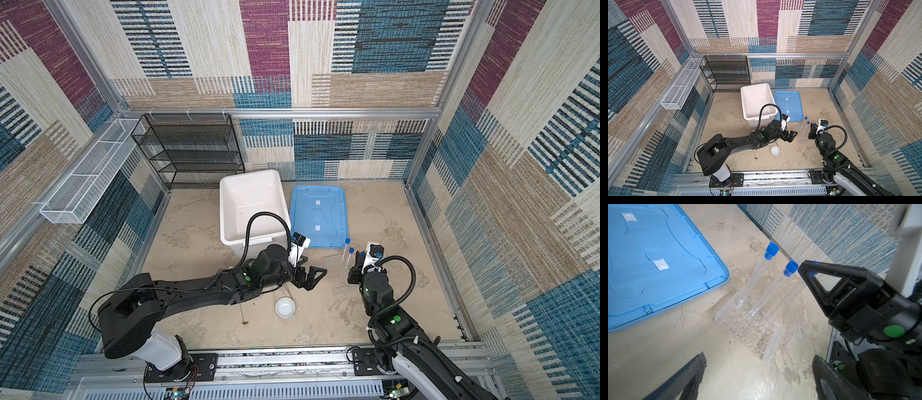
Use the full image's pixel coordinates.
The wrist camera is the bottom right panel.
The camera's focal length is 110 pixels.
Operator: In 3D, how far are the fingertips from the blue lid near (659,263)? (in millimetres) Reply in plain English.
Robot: I'd put it at 277 mm.
